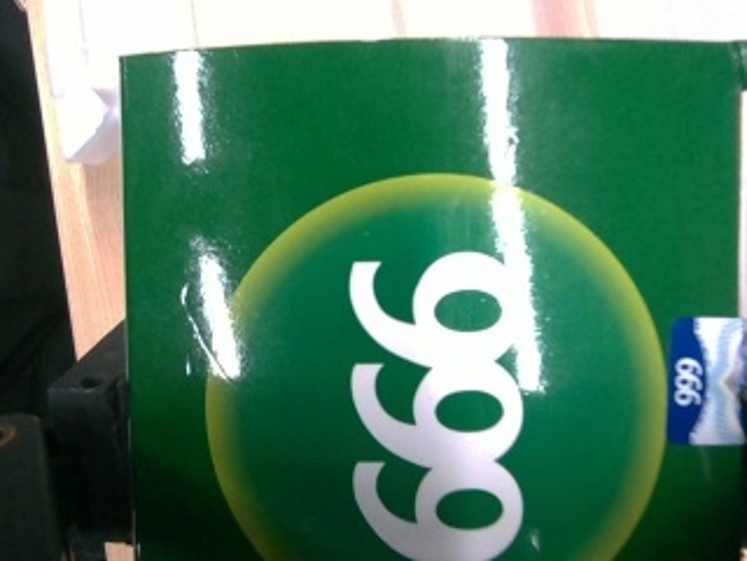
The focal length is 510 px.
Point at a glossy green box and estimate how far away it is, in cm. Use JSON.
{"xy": [400, 195], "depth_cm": 6.2}
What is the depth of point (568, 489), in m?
0.07
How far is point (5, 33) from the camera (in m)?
0.29
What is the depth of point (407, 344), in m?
0.06
